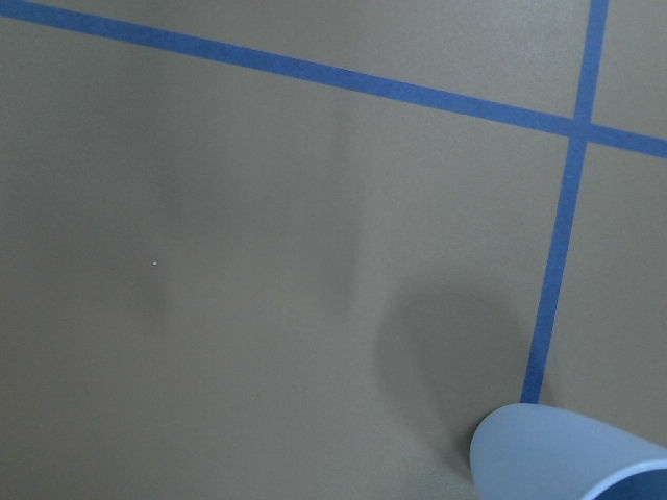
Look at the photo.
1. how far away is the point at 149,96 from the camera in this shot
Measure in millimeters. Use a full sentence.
The camera sees the point at 149,96 at a depth of 248 millimeters.
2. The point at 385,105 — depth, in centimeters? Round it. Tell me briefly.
The point at 385,105 is at a depth of 26 centimeters.
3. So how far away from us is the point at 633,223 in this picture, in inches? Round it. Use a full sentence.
The distance from the camera to the point at 633,223 is 10 inches.
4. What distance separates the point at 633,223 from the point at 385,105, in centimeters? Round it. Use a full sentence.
In the real scene, the point at 633,223 and the point at 385,105 are separated by 15 centimeters, point to point.
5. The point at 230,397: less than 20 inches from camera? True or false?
true
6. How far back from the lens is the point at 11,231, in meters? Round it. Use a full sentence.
The range from the camera to the point at 11,231 is 0.24 meters.
